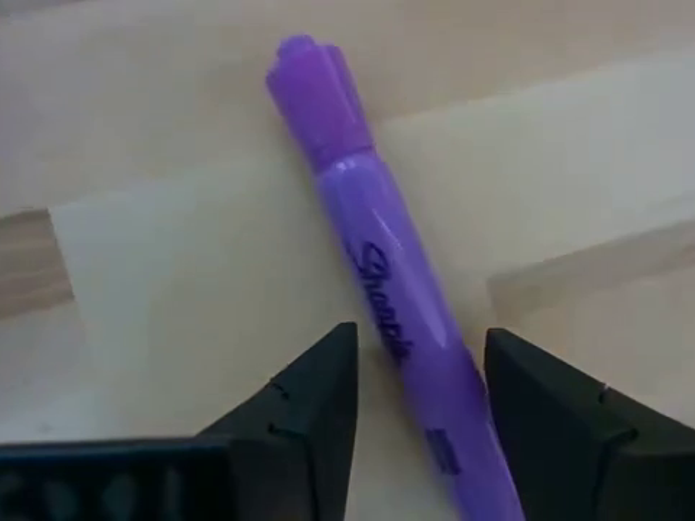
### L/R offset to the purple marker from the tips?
1.1 centimeters left

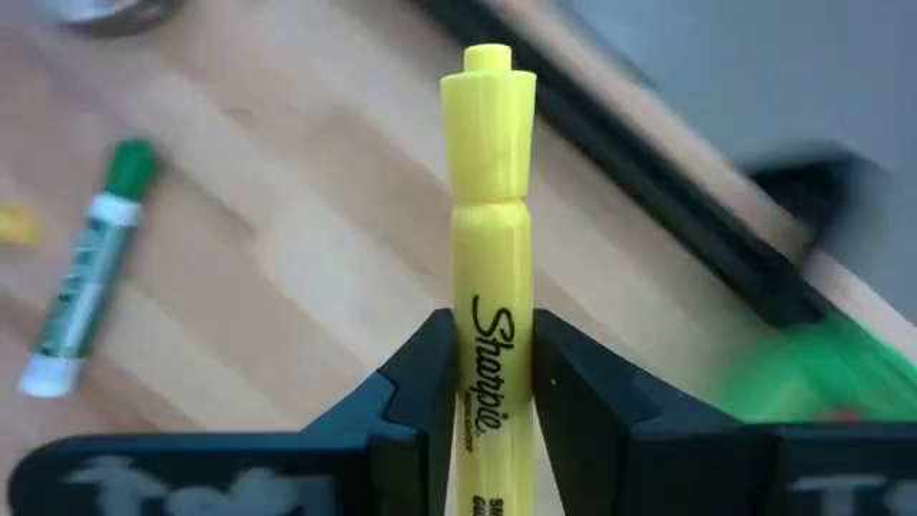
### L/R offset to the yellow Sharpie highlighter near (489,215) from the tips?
0.4 centimeters left

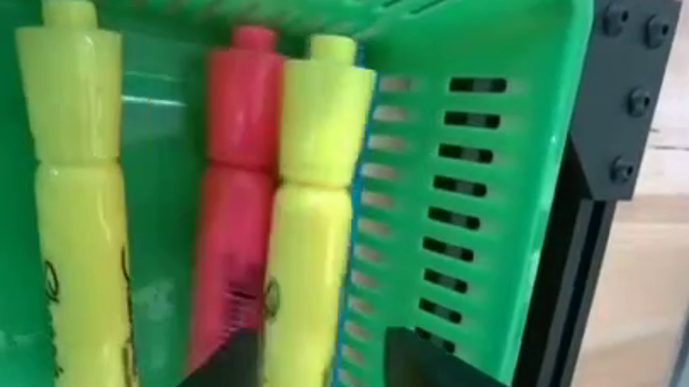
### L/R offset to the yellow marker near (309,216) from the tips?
0.4 centimeters left

